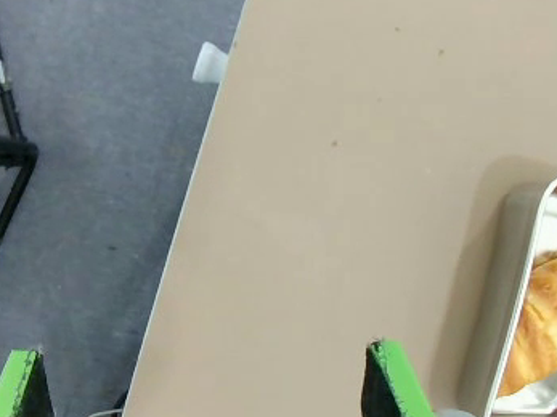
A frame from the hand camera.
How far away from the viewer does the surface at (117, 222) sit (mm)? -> Approximately 1170 mm
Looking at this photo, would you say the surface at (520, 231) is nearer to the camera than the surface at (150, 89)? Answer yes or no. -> Yes
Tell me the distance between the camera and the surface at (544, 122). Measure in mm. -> Approximately 382 mm
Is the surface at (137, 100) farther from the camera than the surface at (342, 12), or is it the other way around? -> The surface at (137, 100)
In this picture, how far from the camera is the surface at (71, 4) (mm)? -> Approximately 1110 mm
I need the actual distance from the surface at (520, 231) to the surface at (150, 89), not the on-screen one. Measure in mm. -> Approximately 941 mm
